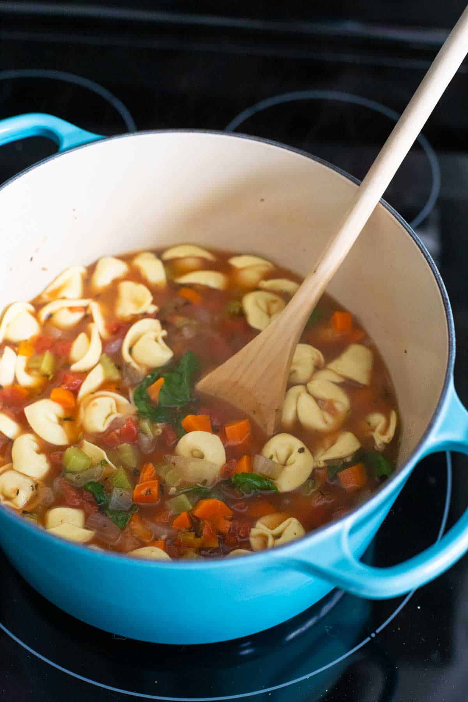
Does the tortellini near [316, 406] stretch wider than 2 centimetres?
yes

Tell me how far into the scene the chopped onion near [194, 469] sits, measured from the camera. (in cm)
49.3

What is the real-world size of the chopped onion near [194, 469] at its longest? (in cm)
2.5

